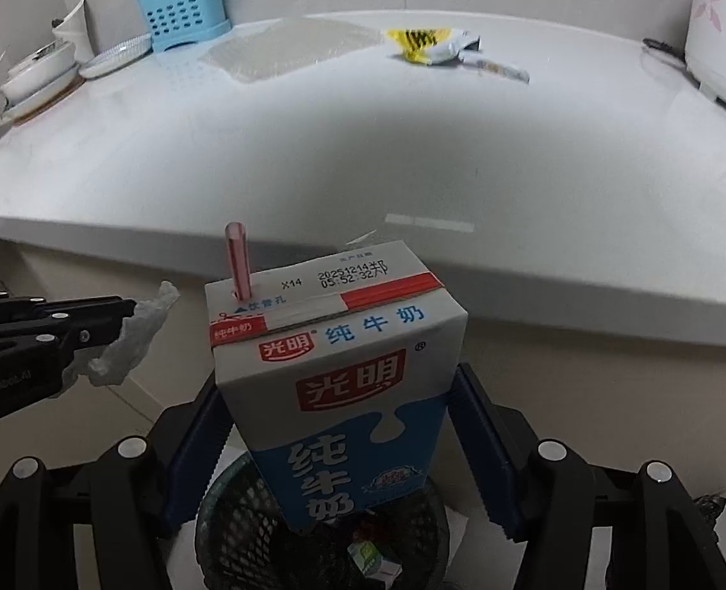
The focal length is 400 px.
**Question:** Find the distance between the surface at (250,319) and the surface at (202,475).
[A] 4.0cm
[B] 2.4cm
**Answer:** A

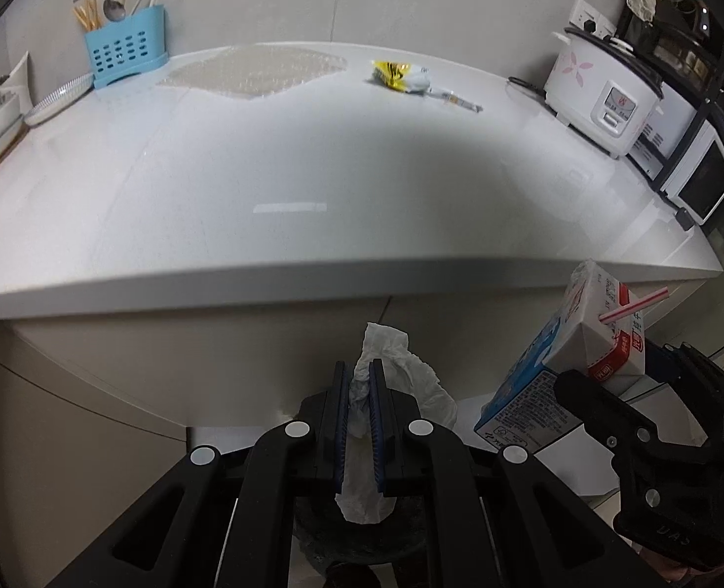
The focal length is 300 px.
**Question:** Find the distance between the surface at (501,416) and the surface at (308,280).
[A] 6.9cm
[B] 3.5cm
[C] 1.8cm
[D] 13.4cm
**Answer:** D

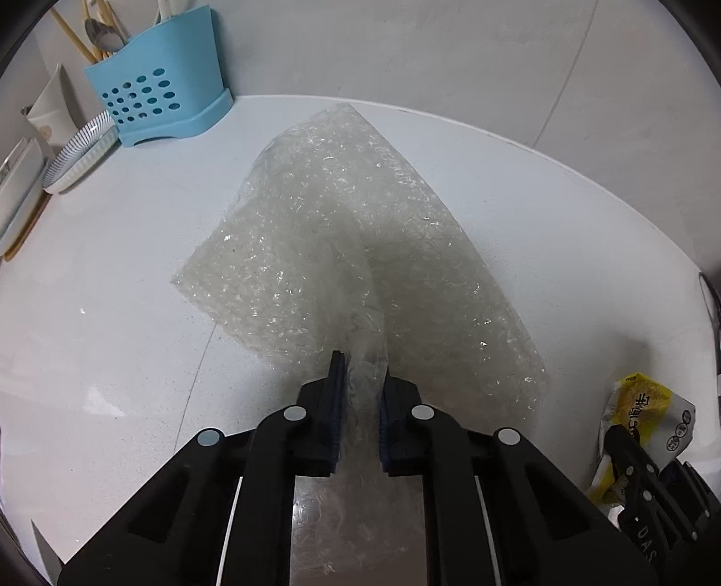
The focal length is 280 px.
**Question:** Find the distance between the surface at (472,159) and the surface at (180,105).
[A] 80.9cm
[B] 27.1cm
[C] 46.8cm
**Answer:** B

